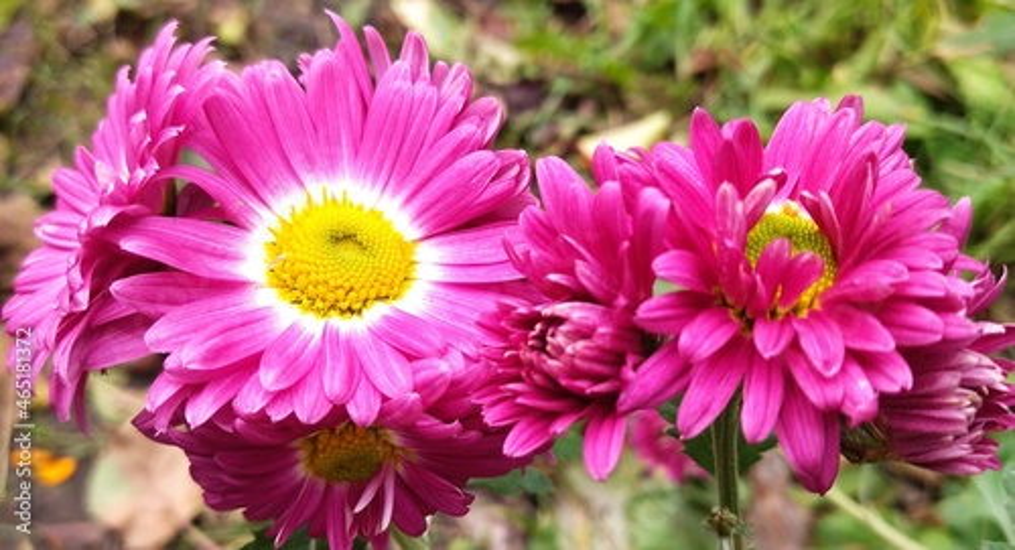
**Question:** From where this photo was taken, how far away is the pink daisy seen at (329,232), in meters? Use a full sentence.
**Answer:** In this image, the depth of the pink daisy seen at (329,232) is roughly 0.250 m.

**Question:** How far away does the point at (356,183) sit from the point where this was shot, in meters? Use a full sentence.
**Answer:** Looking through the camera, the point at (356,183) is about 0.249 m away.

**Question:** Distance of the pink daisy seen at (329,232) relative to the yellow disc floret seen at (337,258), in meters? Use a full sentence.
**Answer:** Taking depth into account, the yellow disc floret seen at (337,258) and the pink daisy seen at (329,232) are 0.010 m apart.

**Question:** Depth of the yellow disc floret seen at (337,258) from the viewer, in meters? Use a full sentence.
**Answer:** The depth of the yellow disc floret seen at (337,258) is 0.241 m.

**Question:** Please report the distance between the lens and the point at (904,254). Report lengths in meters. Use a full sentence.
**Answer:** The estimated depth of the point at (904,254) from the camera is 0.198 m.

